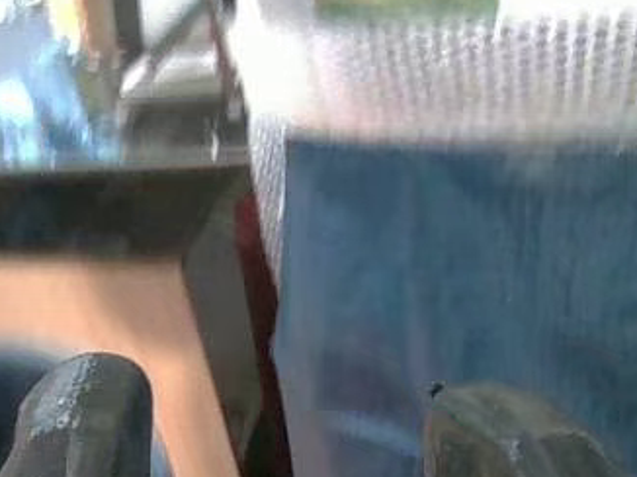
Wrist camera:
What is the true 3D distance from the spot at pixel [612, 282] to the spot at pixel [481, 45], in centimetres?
It comes to 13.7 centimetres.
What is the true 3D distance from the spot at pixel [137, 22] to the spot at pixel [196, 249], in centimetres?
It comes to 18.4 centimetres.
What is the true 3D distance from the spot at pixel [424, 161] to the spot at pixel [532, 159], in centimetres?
It comes to 5.2 centimetres.
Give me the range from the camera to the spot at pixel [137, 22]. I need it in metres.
It's about 0.534 metres away.
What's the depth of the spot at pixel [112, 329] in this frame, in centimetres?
It's 69.8 centimetres away.
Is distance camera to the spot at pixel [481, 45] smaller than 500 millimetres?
Yes
